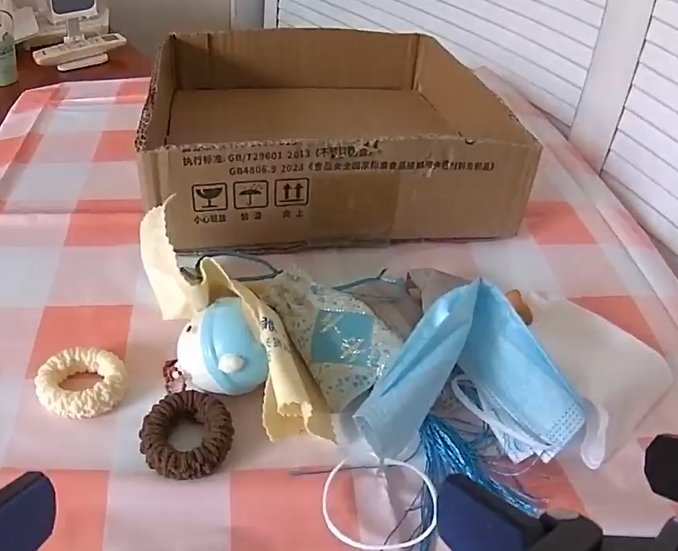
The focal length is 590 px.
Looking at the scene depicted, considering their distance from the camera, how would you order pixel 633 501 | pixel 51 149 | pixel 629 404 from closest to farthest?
pixel 633 501 < pixel 629 404 < pixel 51 149

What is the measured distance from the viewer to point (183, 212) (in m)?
0.341

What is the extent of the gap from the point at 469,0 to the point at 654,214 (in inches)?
14.27

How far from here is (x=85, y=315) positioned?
12.45 inches

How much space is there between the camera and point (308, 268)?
36.7 cm

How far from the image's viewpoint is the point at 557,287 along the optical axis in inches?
15.08

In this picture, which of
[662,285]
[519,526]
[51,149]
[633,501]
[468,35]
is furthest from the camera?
[468,35]

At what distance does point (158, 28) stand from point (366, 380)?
1.013m

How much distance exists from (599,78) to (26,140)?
553 millimetres

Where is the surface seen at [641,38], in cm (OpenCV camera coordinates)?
(29.7, -23.2, 47.8)

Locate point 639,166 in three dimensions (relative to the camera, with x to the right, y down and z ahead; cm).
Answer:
(30.7, -11.6, 53.0)

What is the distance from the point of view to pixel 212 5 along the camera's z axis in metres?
1.082

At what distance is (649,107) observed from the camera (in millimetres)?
500

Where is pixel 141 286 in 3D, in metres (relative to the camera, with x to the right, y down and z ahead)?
(-0.119, 0.006, 0.340)

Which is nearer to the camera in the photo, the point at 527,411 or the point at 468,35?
the point at 527,411

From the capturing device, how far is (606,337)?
0.322 m

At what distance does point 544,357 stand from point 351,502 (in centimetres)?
11.0

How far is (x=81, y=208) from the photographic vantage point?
390 millimetres

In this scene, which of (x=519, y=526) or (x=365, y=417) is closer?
(x=519, y=526)

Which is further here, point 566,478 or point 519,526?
point 566,478

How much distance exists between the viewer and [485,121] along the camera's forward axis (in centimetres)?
43.7

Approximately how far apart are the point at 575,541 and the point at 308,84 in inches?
20.97

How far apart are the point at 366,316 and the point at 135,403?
12.4 centimetres
